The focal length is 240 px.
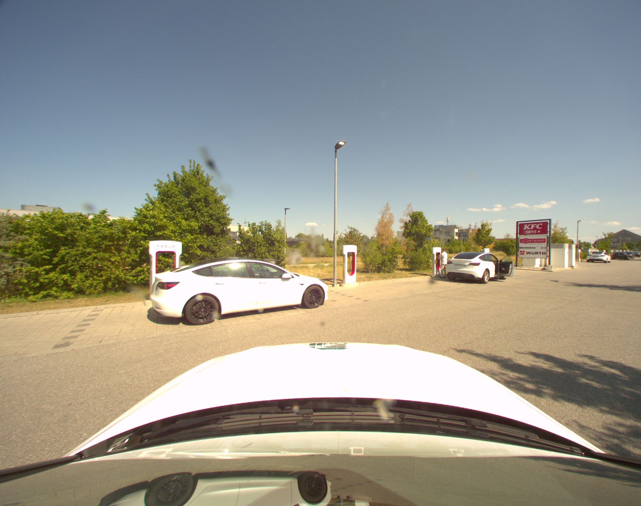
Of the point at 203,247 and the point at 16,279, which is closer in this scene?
the point at 16,279

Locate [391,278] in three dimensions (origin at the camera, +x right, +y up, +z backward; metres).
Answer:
(3.63, -1.46, -13.01)

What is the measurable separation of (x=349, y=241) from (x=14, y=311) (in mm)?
40387

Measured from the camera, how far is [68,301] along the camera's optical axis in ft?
22.9

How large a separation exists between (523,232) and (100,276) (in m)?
29.7

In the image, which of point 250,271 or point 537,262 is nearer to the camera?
point 250,271

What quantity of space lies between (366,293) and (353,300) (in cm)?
156

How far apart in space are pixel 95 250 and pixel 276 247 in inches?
241

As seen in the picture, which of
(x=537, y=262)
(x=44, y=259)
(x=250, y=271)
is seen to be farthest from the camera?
(x=537, y=262)

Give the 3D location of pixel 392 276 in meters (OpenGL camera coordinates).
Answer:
(3.84, -1.40, -13.72)

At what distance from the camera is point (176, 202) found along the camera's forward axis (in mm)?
11298

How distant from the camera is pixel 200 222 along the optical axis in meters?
11.4

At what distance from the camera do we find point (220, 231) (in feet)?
40.3

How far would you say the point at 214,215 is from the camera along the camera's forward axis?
1185 centimetres

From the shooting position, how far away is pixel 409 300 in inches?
309

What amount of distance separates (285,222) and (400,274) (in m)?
11.4

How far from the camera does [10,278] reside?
22.5 feet

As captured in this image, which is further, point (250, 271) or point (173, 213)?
point (173, 213)

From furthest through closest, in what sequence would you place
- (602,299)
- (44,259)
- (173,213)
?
(173,213) → (602,299) → (44,259)

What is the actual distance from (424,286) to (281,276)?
7364 mm

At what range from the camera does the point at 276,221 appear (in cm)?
3404

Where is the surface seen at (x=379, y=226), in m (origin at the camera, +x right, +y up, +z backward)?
(7.90, 3.61, -34.81)

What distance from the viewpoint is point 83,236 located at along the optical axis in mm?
7502
